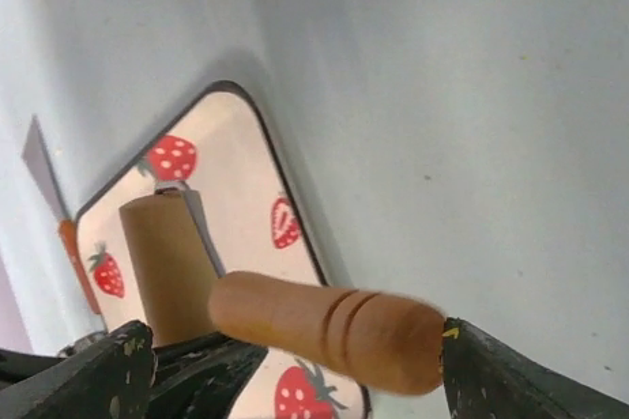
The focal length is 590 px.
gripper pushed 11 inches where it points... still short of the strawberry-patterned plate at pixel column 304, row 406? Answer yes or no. No
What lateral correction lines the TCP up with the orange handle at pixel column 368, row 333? 0.8 inches to the right
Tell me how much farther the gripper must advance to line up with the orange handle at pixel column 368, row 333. ~0.3 inches
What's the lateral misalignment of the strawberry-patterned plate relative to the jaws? 0.2 inches to the right
